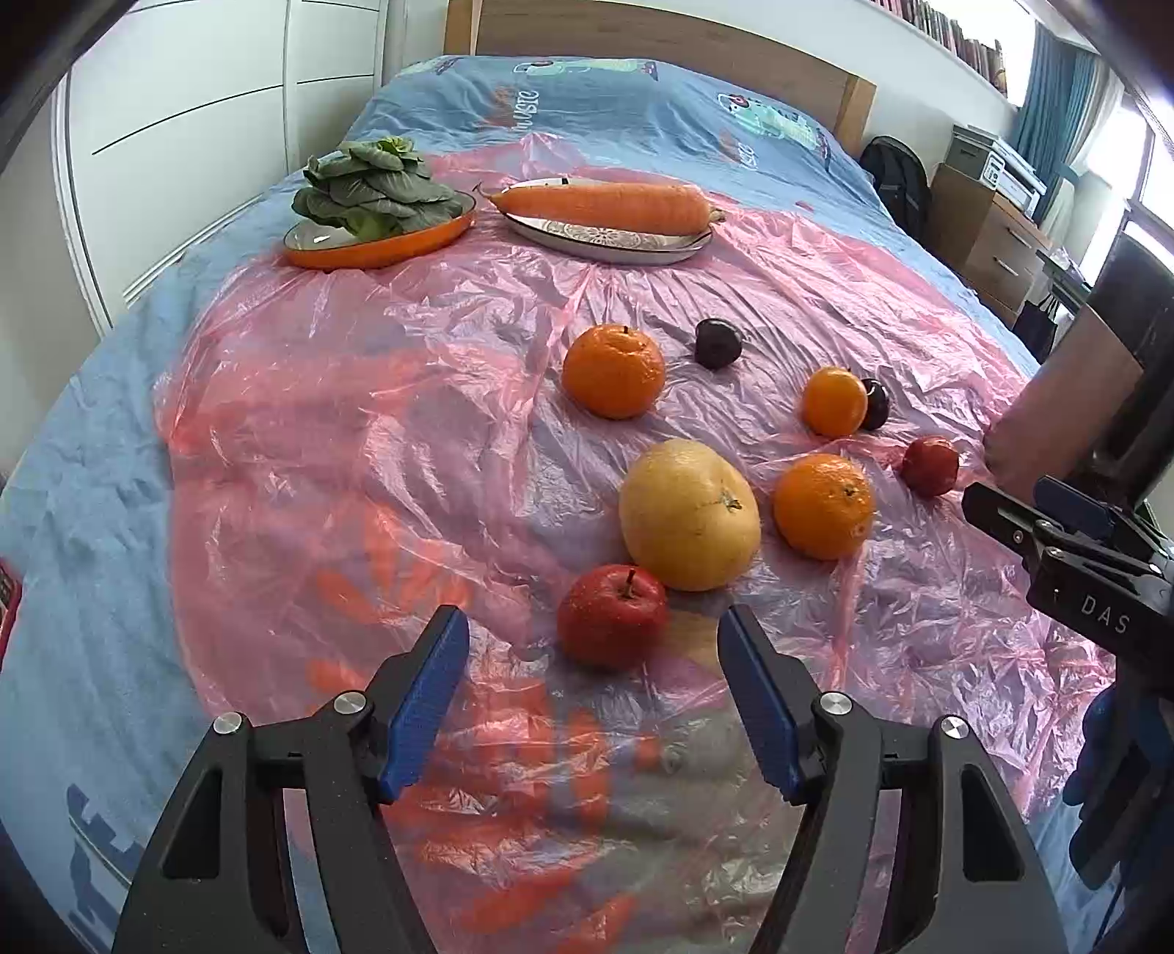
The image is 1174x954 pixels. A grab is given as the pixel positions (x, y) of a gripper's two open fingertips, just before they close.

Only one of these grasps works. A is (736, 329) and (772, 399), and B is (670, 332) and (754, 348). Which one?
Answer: B

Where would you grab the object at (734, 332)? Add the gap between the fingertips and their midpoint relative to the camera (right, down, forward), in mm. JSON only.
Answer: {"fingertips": [[655, 330], [770, 359]], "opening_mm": 69, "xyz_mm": [70, -84, 234]}

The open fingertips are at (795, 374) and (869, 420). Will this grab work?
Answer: Yes

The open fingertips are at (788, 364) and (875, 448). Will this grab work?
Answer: Yes

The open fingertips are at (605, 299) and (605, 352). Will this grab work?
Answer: No

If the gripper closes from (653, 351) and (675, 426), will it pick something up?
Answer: No

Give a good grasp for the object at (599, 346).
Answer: [[517, 372], [699, 388]]

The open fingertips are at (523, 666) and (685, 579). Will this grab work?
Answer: No

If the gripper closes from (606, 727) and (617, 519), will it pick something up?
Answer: No

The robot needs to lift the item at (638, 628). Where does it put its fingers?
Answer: [[518, 597], [699, 624]]

